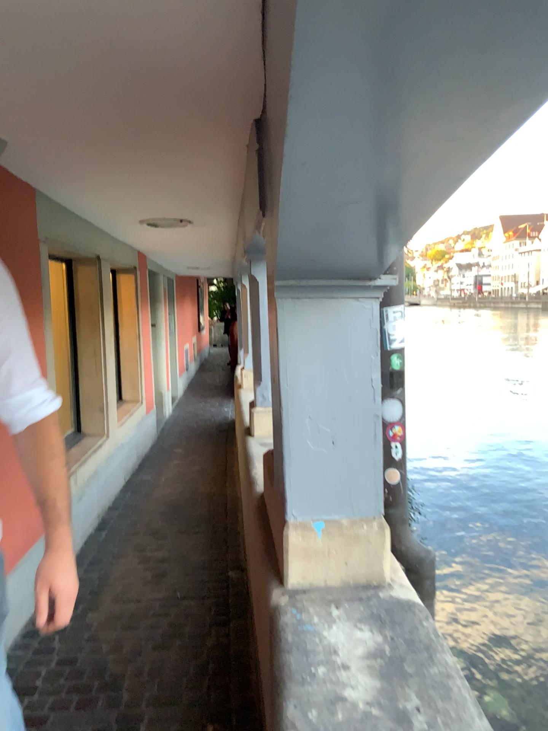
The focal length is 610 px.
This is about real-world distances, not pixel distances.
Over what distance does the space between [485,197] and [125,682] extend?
224cm

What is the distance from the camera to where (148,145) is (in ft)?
7.72

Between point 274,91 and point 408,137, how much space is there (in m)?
0.22

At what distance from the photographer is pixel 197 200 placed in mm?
3607

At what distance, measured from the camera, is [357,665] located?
134 cm

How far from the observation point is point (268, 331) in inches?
67.5

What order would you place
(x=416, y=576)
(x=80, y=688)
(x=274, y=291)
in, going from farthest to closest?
(x=80, y=688)
(x=416, y=576)
(x=274, y=291)

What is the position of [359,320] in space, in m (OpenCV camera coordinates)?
(0.25, -0.11, 1.72)

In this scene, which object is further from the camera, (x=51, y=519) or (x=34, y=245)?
(x=34, y=245)

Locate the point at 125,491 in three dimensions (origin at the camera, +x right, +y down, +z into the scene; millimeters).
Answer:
(-1147, 1041, 4715)

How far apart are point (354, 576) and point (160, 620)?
1471 millimetres

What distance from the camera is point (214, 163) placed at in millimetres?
2697

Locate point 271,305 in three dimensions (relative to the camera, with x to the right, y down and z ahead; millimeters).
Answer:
(-5, -146, 1698)

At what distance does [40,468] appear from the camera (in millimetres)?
1259

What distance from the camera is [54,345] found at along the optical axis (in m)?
4.50

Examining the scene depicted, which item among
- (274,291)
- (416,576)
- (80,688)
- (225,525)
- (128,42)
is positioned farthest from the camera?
(225,525)

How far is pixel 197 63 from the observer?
4.83ft

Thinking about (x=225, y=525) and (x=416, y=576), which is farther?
(x=225, y=525)

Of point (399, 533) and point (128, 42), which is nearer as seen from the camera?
point (128, 42)

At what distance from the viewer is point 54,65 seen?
147 centimetres

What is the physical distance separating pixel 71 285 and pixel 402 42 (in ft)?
14.3

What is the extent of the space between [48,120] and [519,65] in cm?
175

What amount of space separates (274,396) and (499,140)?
1.07 meters
